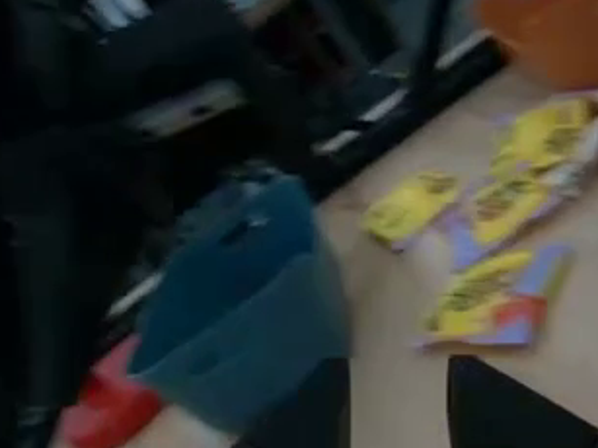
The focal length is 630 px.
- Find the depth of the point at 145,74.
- 18.6 cm
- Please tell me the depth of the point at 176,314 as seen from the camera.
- 50.3 cm
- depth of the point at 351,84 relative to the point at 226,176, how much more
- 345.0 cm
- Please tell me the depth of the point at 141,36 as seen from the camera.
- 18.8 cm
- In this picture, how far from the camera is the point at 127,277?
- 21.6 cm
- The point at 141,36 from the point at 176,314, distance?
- 34.3 cm
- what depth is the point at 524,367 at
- 29.8 cm
